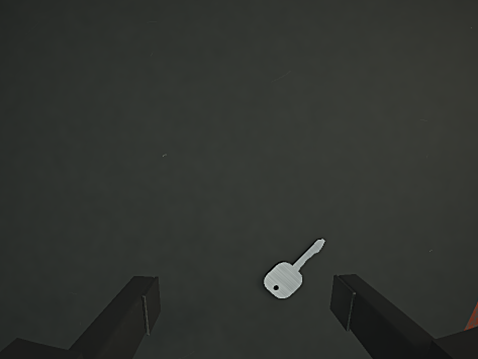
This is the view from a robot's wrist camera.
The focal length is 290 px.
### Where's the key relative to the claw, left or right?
To grasp the key, the jaws have to slide right.

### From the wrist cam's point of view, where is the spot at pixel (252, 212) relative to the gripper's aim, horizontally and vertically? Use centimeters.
You point straight at the spot at pixel (252, 212) after moving 0.7 centimetres right and 3.2 centimetres up.

